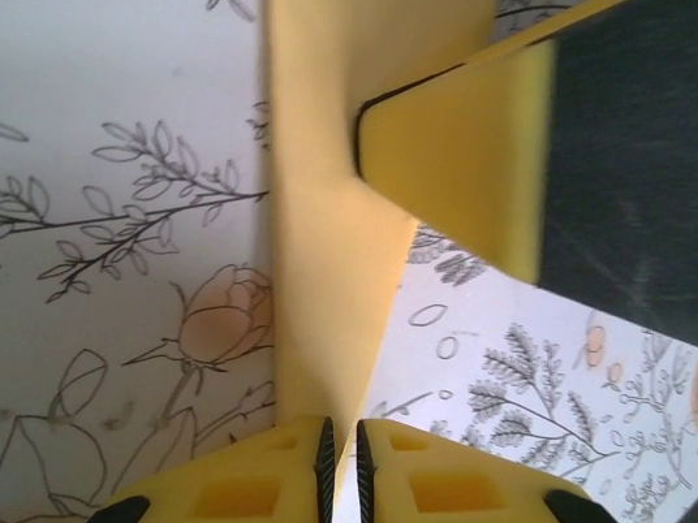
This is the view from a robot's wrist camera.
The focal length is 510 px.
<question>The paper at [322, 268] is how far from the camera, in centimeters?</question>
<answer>around 10.0 cm</answer>
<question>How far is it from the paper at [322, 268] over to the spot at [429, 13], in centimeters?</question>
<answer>around 6.0 cm</answer>
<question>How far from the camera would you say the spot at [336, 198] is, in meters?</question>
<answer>around 0.100 m</answer>
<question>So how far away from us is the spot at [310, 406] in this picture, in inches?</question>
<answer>around 4.0 in</answer>
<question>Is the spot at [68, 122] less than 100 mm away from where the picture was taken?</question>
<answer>yep</answer>
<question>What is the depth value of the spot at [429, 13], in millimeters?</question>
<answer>around 108 mm</answer>
